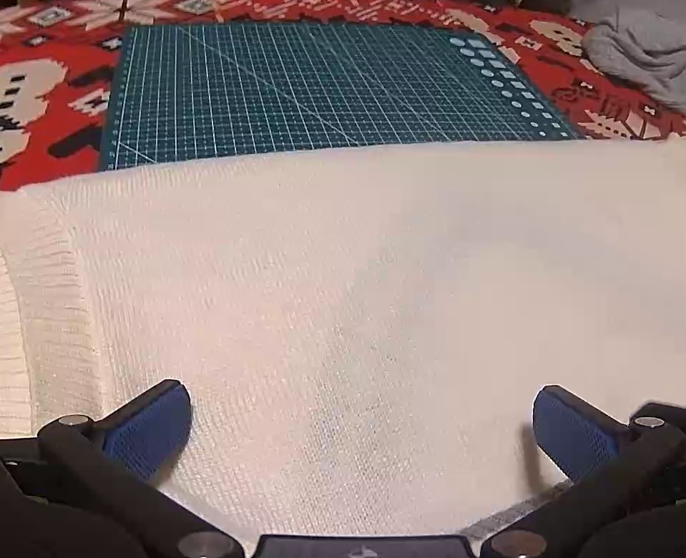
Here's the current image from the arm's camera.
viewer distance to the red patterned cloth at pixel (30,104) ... 26.7 cm.
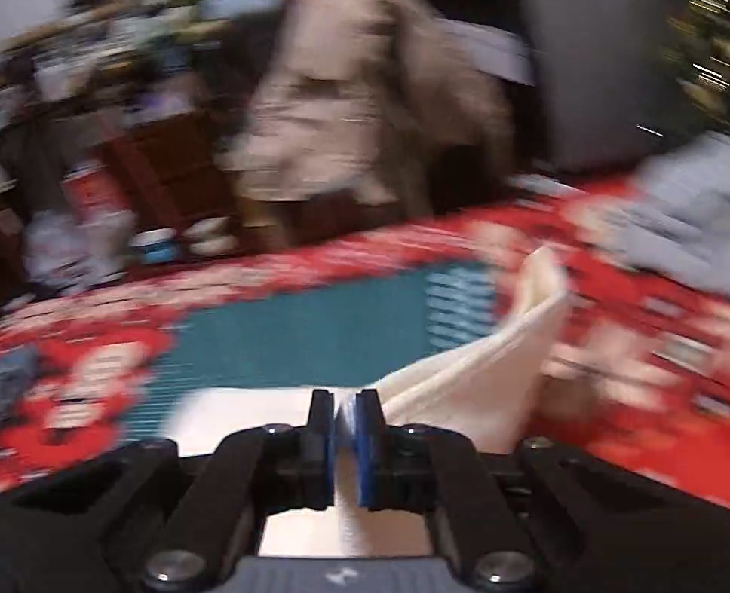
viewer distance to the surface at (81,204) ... 211.2 cm.
